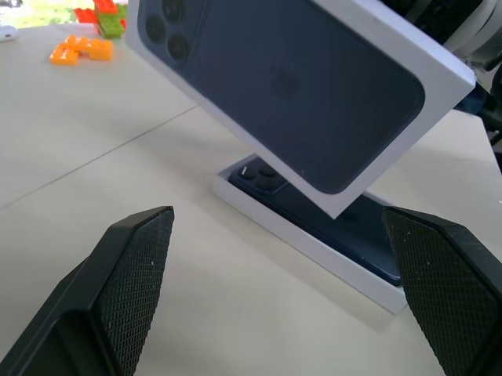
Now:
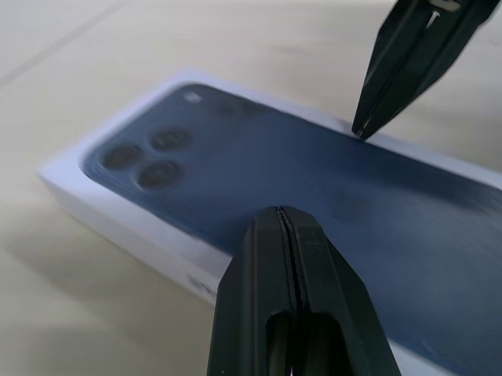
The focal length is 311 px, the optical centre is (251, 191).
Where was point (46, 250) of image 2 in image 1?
[218, 199]
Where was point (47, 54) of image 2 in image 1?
[199, 112]
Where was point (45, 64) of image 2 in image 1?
[199, 117]
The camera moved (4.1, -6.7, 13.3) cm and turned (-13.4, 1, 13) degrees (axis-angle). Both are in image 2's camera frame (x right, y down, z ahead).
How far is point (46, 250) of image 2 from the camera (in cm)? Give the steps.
Match in image 1: (218, 199)
Lens distortion: small
Without the rotation = (218, 199) rotated by (13.4, -1, -13) degrees = (206, 134)
Disparity in x = 206 - 46 = 160 px
Pixels from centre = 206 - 251 = -45 px
Depth = (focal length * move right - pixels from centre * move ahead) / disparity = (311 * 4.1 - (-45) * 13.3) / 160 = (1275.1 - (-598.5)) / 160 = 1873.6 / 160 = 11.7 cm
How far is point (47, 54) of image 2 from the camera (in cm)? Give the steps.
Match in image 1: (199, 112)
Lens distortion: too large to triangulate
Estimated depth ~ 20.7 cm
